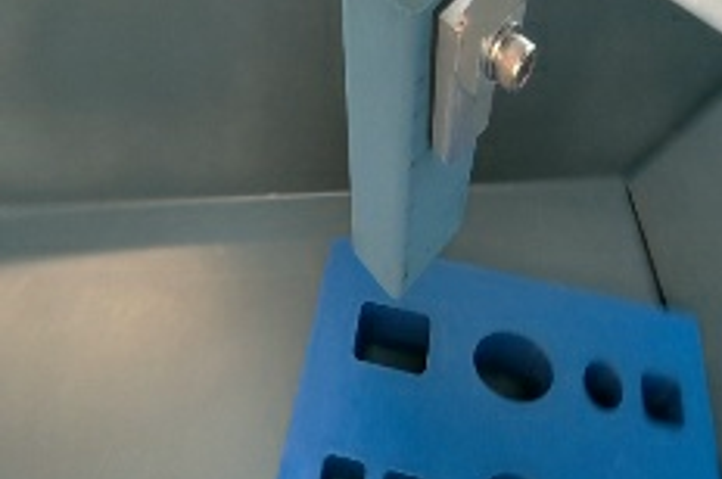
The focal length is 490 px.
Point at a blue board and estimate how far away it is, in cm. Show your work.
Position in the image: (586, 415)
Endpoints: (294, 418), (711, 418)
Apparent size = 711 − 294 = 417 px
Actual size ≈ 23.0 cm
Distance = focal length × actual size / apparent size = 490 × 23.0 / 417 = 27.0 cm
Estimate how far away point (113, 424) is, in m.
0.309
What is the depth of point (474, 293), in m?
0.299
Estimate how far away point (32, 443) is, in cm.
30.4
